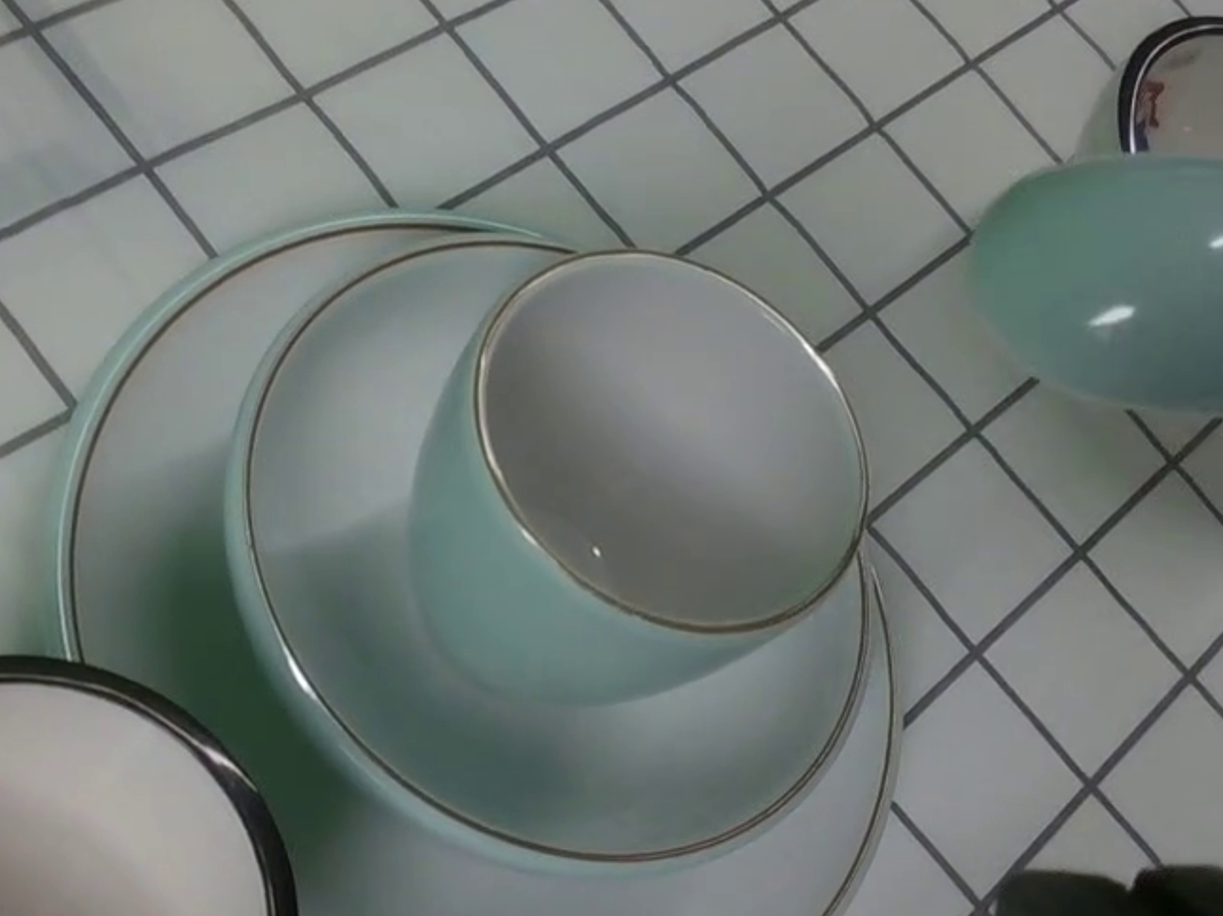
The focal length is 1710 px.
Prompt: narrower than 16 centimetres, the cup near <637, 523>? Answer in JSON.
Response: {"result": true}

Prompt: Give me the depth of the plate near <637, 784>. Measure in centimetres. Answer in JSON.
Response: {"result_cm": 32}

